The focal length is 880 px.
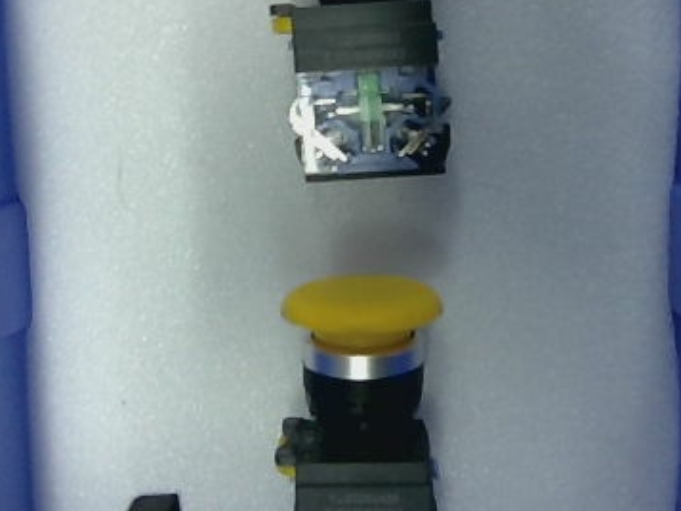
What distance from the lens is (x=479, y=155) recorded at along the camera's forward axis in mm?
227

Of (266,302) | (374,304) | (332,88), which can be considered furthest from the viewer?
(266,302)

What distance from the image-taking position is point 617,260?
229mm

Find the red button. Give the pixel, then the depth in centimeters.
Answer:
(351, 2), 19.5 centimeters

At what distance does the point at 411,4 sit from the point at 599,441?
0.126 metres

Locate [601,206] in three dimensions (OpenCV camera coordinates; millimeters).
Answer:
(68, -13, 227)

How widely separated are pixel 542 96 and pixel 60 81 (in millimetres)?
125

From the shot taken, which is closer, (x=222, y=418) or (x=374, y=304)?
(x=374, y=304)

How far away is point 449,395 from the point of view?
23.8 centimetres

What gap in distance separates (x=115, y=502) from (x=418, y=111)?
0.444ft

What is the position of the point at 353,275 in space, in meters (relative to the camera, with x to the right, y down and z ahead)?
(0.004, 0.005, 0.235)

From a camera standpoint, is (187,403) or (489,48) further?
(187,403)

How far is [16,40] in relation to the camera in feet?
0.752

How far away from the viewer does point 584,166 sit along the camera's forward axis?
22.6 cm

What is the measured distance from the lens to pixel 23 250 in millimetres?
236

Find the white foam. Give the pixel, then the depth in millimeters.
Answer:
(121,115), 231 millimeters

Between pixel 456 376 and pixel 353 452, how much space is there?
0.040 meters

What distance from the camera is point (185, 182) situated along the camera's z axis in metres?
0.233

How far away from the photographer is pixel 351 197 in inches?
9.12
